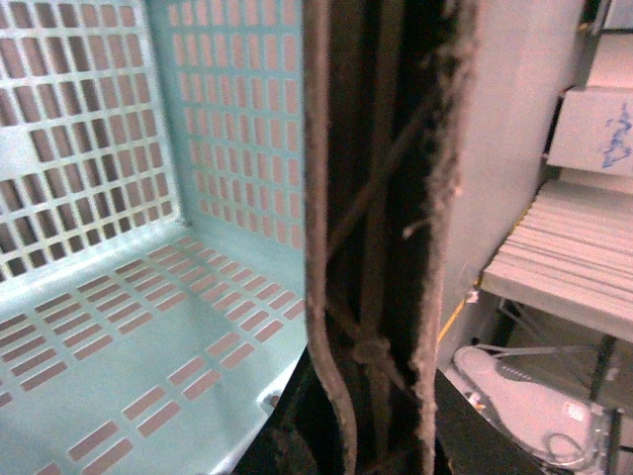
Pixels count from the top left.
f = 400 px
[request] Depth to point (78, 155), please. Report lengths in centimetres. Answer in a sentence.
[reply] Measured from the camera, point (78, 155) is 28.8 cm away.
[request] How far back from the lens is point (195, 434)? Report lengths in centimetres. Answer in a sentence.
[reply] The range from the camera to point (195, 434) is 21.4 cm.
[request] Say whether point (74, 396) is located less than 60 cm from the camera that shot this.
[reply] Yes
